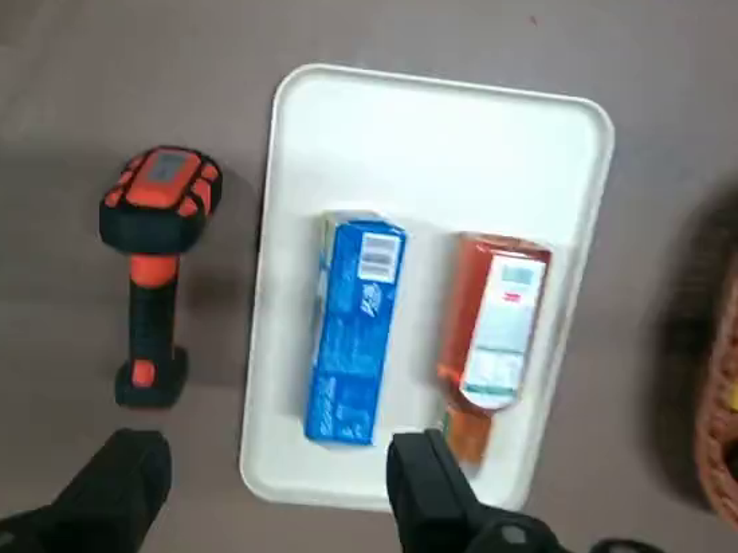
Which way would a fan aimed from the Oriental Leaf bottle at x=501, y=321 at the Oreo pack push the air, right or left as seen by the camera? Left
To move the Oriental Leaf bottle at x=501, y=321 onto the spot of the Oreo pack by the shortest path, which way does it go in the image, right or left? Left
